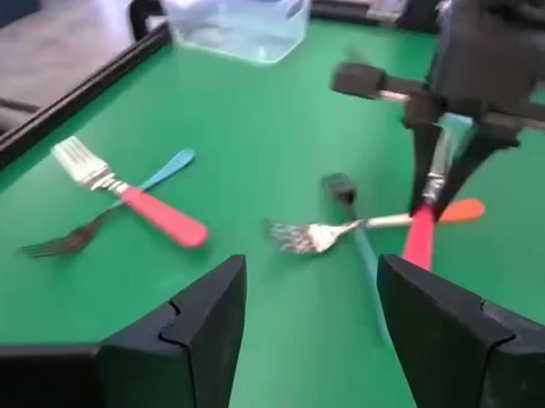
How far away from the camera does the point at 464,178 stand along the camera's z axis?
0.26m

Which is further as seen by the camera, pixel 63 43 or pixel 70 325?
pixel 63 43

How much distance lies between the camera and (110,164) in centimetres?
37.7

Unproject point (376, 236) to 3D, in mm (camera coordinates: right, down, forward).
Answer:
(88, 27, 308)

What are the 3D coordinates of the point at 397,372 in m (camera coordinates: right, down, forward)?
(0.081, 0.108, 0.232)

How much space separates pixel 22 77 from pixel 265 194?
2.45 metres

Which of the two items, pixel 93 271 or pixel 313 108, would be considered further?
pixel 313 108

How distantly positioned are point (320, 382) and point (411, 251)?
0.10 m

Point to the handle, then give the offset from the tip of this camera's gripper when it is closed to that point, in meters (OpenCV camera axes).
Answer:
(419,240), offset (0.089, 0.005, 0.140)

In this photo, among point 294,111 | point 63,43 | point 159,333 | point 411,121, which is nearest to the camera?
point 159,333

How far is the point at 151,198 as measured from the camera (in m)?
0.32

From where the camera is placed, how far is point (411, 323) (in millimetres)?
84

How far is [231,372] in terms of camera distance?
0.285 feet

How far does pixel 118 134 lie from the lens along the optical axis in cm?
41.4

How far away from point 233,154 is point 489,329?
1.119ft

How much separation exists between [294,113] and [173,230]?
0.22 meters

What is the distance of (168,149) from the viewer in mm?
394

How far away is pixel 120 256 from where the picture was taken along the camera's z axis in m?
0.30
